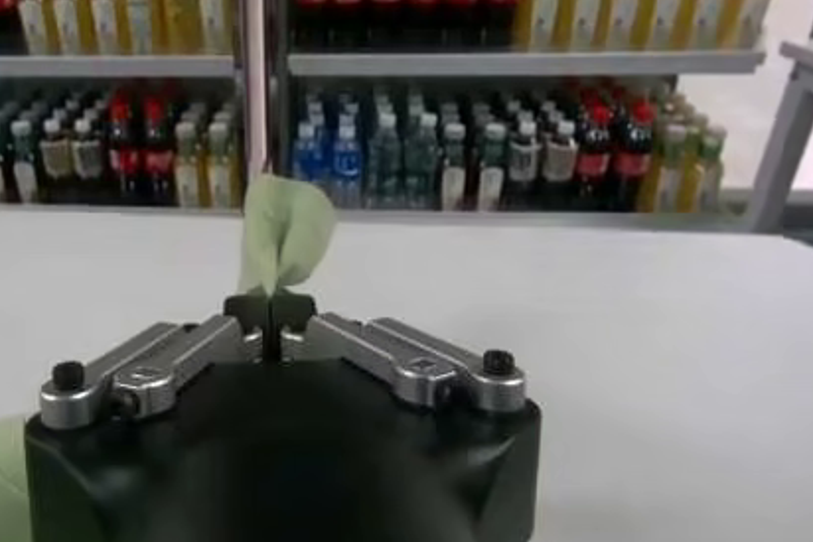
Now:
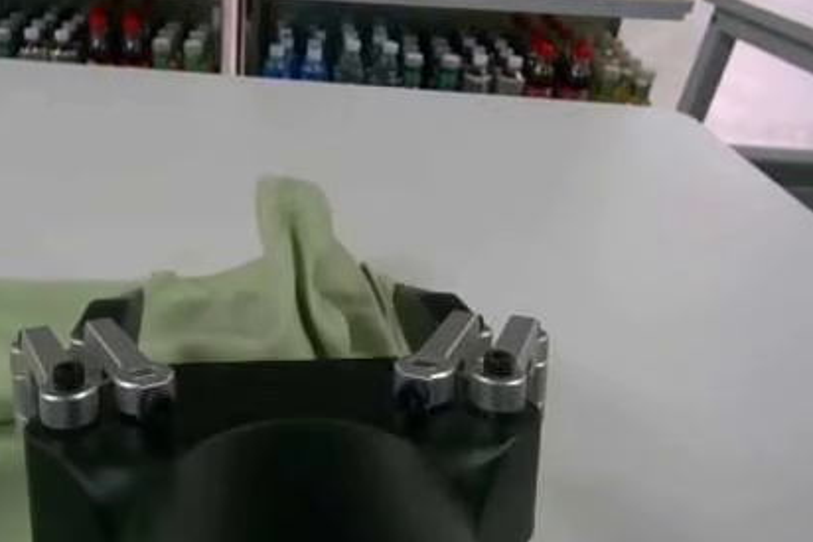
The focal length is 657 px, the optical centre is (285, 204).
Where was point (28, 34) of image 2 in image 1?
[48, 126]
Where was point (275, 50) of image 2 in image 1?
[304, 129]
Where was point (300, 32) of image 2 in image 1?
[331, 107]
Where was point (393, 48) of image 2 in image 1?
[431, 120]
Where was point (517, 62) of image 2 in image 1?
[569, 127]
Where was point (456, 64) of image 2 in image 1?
[501, 133]
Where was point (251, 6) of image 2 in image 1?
[278, 84]
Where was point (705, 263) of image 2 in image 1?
out of view
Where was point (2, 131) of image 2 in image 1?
out of view
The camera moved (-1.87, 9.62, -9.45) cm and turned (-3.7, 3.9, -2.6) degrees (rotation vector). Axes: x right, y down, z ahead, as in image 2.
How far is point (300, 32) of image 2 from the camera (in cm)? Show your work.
Match in image 1: (331, 107)
Lens distortion: small
Corrected for the turn = (331, 107) rotated by (3.7, -3.9, 2.6) degrees = (292, 65)
Parallax in y = 65 − 32 = 33 px
Pixels from centre = 65 − 204 = -139 px
Depth = (focal length × move down − pixels from centre × move ahead) / parallax = (657 × 9.62 − (-139) × (-9.45)) / 33 = (6320.34 − 1313.55) / 33 = 5006.79 / 33 = 151.7 cm
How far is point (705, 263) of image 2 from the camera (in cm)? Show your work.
Match in image 1: out of view, so can't triangulate
Estimated depth ≈ 38.1 cm
